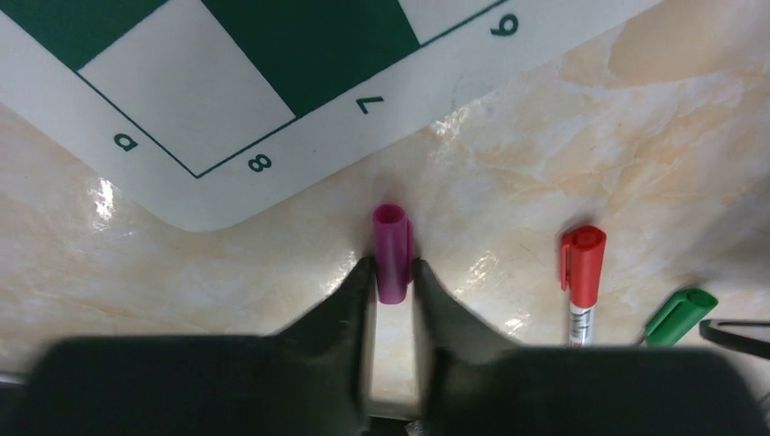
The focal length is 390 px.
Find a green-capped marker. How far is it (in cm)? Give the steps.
Position in the image: (681, 313)
Endpoints: (662, 305), (687, 331)
Apparent size = √((687 − 662)² + (331 − 305)²) = 36 px
Actual size ≈ 1.7 cm
Distance = focal length × actual size ÷ apparent size = 390 × 1.7 ÷ 36 = 18.4 cm
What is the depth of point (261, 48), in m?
0.09
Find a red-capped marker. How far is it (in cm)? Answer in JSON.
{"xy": [581, 272], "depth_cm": 14.7}
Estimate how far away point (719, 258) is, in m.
0.17
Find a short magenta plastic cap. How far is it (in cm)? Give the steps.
Position in the image: (391, 244)
Endpoints: (374, 254), (413, 252)
Apparent size = √((413 − 374)² + (254 − 252)²) = 39 px
Actual size ≈ 1.4 cm
Distance = focal length × actual size ÷ apparent size = 390 × 1.4 ÷ 39 = 14.0 cm
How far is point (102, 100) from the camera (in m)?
0.10
